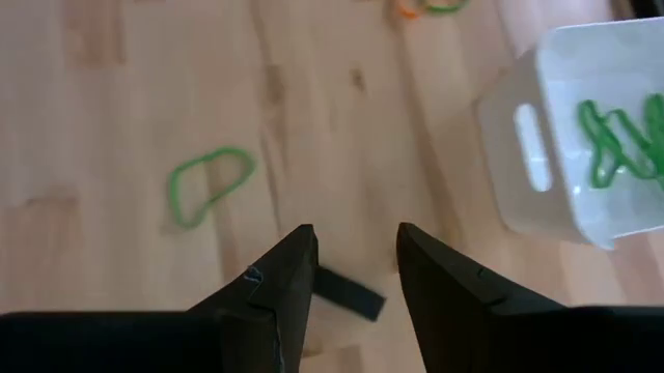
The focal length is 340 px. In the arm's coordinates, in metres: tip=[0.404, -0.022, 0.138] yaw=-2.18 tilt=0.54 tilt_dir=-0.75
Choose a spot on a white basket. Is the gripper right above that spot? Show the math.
White basket: at (596, 62)
Going straight down, the gripper lands at: (328, 242)
Gap right in the picture ≈ 0.212 m
Gap up in the picture ≈ 0.144 m
Picture right, in the arm's axes = (cos(yaw), sin(yaw)) = (cos(-2.18), sin(-2.18)) = (-0.572, -0.820)
Picture up, in the arm's axes = (-sin(yaw), cos(yaw)) = (0.820, -0.572)
Move = gap right * picture right + gap up * picture up = 0.212 * (-0.572, -0.820) + 0.144 * (0.820, -0.572) = (-0.003, -0.256) m
New position = tip + move = (0.404, -0.022) + (-0.003, -0.256) = (0.401, -0.278) m
Length of the move = sqrt((-0.003)^2 + (-0.256)^2) = 0.256 m
Lined up (within 0.02 m)? 0.256 >= 0.02, so no
